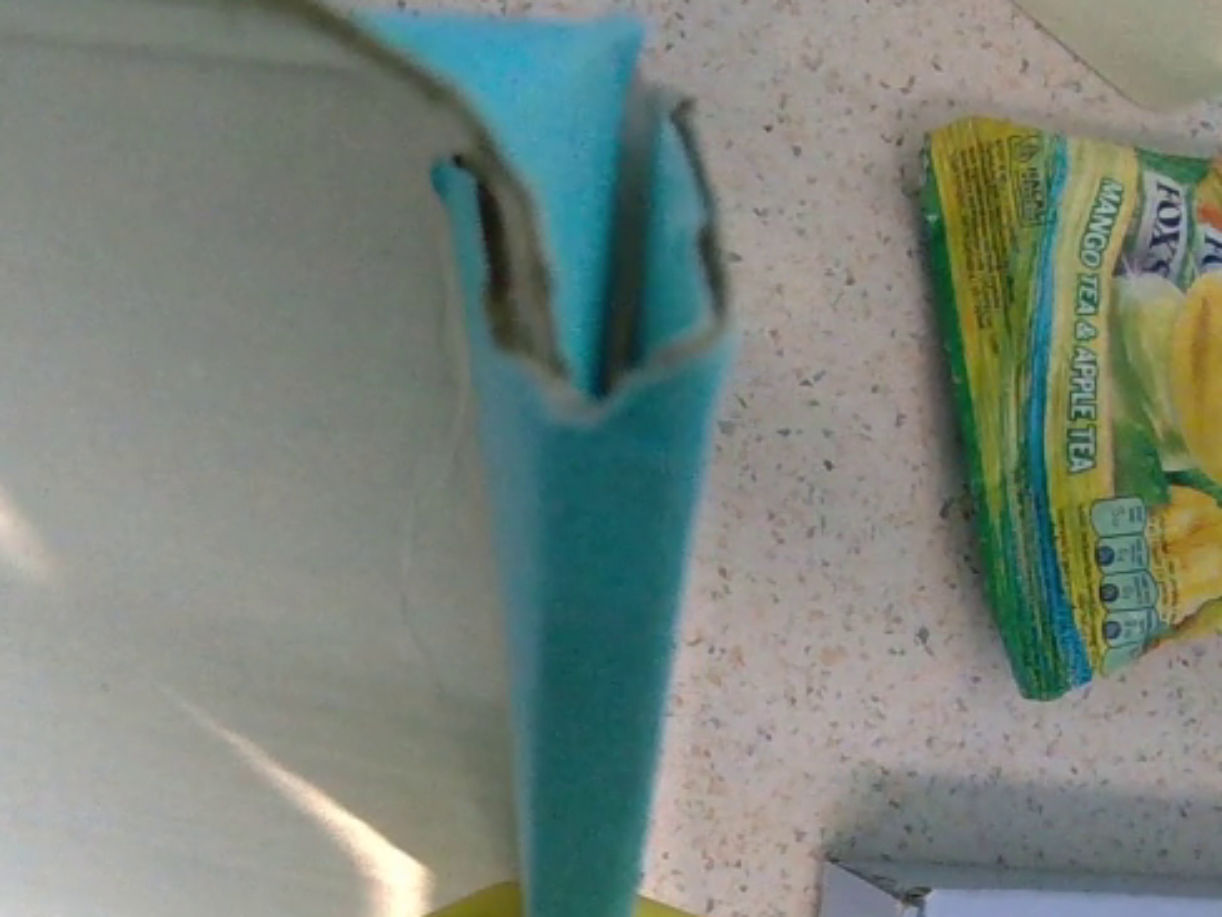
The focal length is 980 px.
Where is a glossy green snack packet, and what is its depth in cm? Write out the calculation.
Pixel: (1148, 306)
Edges: (1138, 151), (1138, 655)
Span in pixels = 655 − 151 = 504 px
Actual span ≈ 11.8 cm
Distance = focal length × actual span ÷ span in pixels = 980 × 11.8 ÷ 504 = 22.9 cm
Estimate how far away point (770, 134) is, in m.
0.227
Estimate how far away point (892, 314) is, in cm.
23.7
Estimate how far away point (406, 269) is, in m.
0.193
